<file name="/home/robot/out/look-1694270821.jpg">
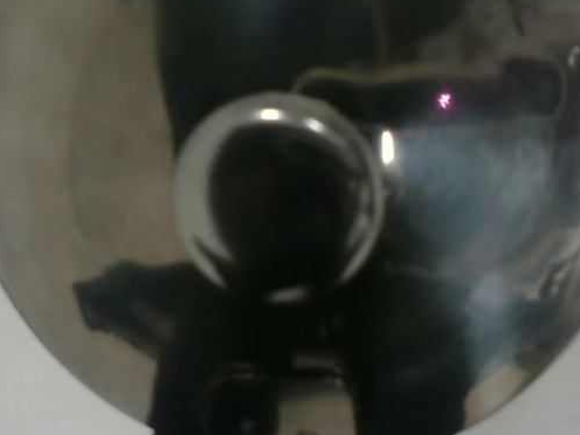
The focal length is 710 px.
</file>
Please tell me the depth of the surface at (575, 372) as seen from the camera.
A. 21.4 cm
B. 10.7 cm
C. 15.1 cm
A.
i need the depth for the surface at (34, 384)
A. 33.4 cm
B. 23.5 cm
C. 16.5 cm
A.
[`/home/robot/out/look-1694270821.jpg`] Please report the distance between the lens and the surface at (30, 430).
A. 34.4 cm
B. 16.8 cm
A.
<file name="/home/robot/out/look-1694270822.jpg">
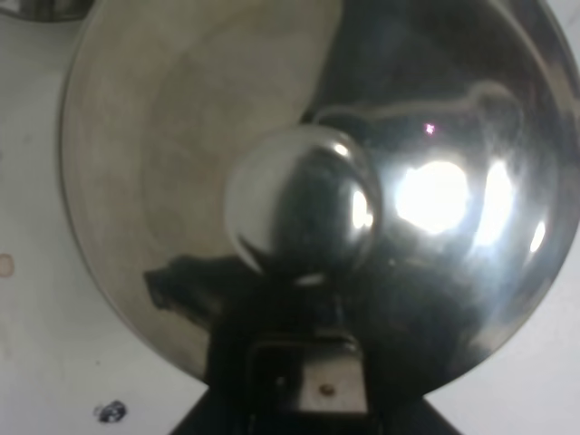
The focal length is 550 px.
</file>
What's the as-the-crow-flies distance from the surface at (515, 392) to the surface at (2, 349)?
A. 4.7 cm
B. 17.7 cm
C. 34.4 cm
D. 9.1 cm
B.
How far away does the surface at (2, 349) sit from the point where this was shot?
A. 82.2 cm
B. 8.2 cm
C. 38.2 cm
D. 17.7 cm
D.
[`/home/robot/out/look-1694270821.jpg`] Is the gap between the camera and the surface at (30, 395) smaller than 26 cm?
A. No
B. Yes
A.
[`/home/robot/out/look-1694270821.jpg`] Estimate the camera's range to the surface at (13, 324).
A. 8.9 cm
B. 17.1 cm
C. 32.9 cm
C.
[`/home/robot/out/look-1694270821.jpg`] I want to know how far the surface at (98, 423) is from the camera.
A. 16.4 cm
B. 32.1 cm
B.
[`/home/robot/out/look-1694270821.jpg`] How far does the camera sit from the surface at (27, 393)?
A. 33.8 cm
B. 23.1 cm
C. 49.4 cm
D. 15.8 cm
A.
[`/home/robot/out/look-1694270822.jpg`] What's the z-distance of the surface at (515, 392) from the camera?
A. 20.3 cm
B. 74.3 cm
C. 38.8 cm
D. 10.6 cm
A.
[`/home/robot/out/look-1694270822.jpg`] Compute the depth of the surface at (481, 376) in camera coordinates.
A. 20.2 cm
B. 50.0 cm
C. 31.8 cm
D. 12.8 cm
A.
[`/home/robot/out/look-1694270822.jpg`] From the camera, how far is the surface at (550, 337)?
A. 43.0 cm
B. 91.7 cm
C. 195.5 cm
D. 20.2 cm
D.
